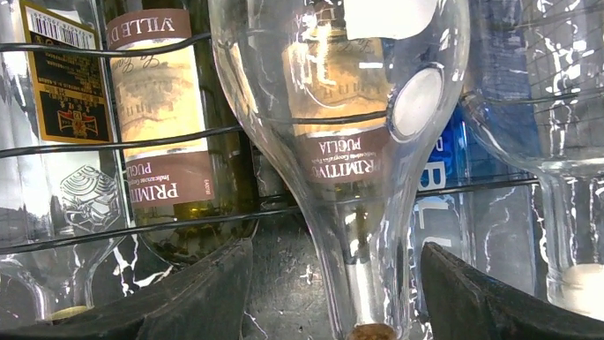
To centre the wine bottle located at (x=190, y=178) in view, should the wrist camera pan right or left?
(1) left
(2) right
Answer: 1
If the camera image were mistakenly flipped horizontally, would the wine bottle located at (x=190, y=178) appear to the left or right of the gripper?
(1) right
(2) left
Answer: 1
